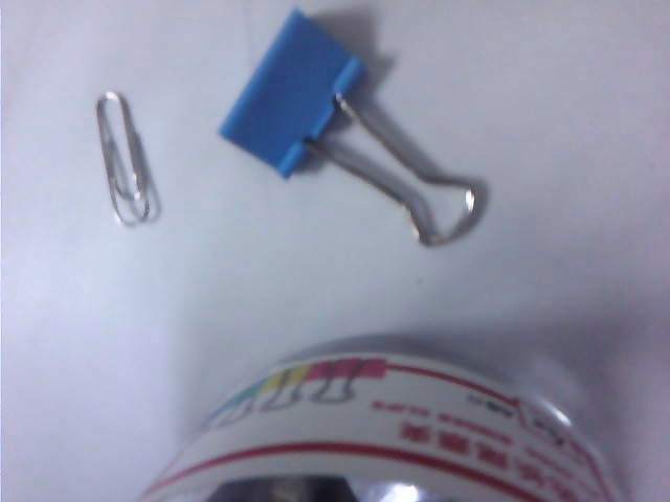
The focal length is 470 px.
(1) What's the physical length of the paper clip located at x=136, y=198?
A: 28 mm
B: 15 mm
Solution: A
